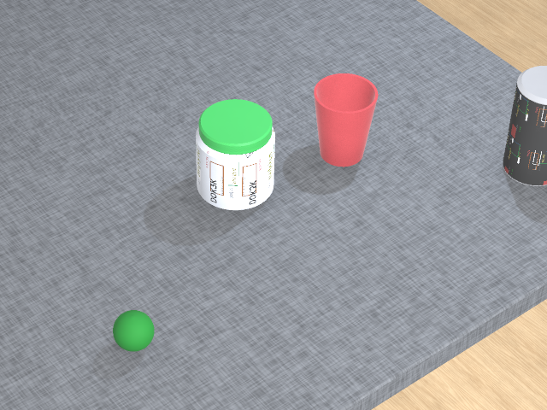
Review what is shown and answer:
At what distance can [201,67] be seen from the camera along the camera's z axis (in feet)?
5.518

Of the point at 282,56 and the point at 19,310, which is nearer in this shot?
the point at 19,310

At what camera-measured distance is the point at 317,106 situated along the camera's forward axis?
1.510 meters

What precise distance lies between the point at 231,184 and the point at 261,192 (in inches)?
1.55

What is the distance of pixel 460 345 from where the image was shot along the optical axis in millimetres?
1386

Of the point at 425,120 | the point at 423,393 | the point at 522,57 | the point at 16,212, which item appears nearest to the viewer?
the point at 16,212

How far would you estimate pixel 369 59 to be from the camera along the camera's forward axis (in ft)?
5.582

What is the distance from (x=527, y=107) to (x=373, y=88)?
0.169 metres

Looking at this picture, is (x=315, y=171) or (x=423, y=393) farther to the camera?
(x=423, y=393)

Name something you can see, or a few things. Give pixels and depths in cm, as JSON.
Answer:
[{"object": "jar", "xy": [235, 155], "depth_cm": 144.5}]

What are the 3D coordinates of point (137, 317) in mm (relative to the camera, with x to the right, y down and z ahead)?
(-130, 107, 1332)

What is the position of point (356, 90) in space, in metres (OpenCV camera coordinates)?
(0.092, -0.127, 1.546)

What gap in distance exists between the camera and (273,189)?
1.517 metres

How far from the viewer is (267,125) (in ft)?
4.785

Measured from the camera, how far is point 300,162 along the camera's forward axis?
1.559 meters

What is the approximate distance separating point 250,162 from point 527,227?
30.4 cm

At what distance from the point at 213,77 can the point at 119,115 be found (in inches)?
5.10

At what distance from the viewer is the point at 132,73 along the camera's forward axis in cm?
167.2
